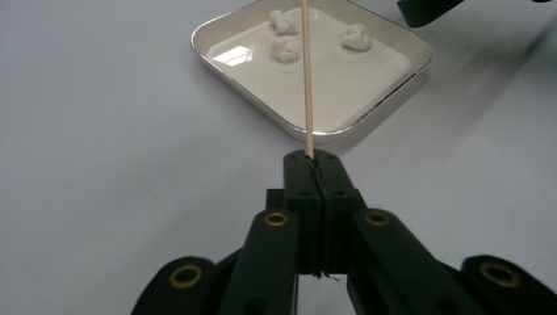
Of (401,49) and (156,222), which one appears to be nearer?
(156,222)

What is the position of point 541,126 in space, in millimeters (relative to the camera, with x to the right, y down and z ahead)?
(189, -22, 204)

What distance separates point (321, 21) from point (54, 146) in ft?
0.780

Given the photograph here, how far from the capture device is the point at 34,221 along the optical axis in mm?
150

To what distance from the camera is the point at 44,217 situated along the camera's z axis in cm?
15.1

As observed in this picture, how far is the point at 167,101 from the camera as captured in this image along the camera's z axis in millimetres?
205

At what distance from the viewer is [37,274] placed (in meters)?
0.135

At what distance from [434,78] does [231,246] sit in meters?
0.206

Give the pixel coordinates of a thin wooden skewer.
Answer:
(308, 79)

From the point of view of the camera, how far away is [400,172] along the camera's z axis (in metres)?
0.177

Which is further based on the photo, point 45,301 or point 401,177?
point 401,177

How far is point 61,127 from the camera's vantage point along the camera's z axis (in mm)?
187

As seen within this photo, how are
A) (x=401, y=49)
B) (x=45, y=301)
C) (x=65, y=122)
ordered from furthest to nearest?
(x=401, y=49)
(x=65, y=122)
(x=45, y=301)

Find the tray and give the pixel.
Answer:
(396, 92)

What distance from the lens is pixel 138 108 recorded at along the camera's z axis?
0.656 ft

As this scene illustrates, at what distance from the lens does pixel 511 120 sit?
0.207 meters

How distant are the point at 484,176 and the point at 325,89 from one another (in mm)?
119

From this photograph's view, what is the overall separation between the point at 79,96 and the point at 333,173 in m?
0.204

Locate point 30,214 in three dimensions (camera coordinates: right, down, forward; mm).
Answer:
(-133, 31, 152)
